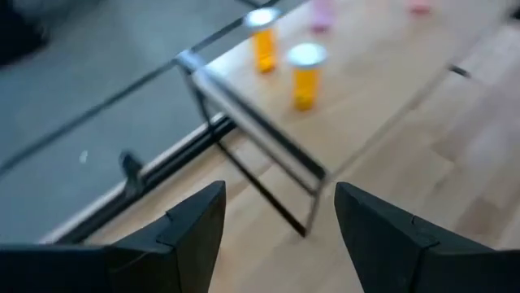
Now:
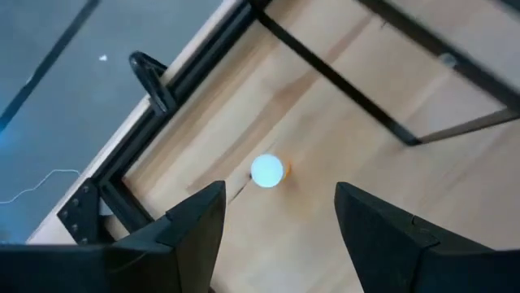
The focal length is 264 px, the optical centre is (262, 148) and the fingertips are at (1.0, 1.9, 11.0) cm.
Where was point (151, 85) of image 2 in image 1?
[130, 175]
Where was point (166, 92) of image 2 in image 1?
[139, 182]
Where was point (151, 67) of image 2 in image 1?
[132, 166]
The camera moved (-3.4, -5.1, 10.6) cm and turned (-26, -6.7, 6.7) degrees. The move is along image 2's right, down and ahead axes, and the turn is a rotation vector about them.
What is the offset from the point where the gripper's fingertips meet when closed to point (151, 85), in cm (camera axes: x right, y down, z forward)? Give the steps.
Match in image 1: (130, 175)
Lens distortion: small
Without the rotation = (130, 175) rotated by (26, 6.7, -6.7) degrees = (159, 67)
Parallax in y = 67 - 85 = -18 px
Pixels from centre = 67 - 148 = -81 px
Depth = (focal length * move down - pixels from centre * move ahead) / parallax = (264 * (-5.1) - (-81) * 10.6) / (-18) = (-1346.4 - (-858.6)) / (-18) = -487.8 / (-18) = 27.1 cm
Right of the camera = (x - centre x) * depth / focal length = (151 - 262) * 27.1 / 264 = -11.4 cm
Down from the camera = (y - centre y) * depth / focal length = (85 - 148) * 27.1 / 264 = -6.5 cm
Offset = (right, down, depth) - fingertips = (-11.4, -6.5, 27.1) - (1.0, 1.9, 11.0) = (-12.4, -8.4, 16.1) cm
If I closed now, would that point be between the fingertips? no
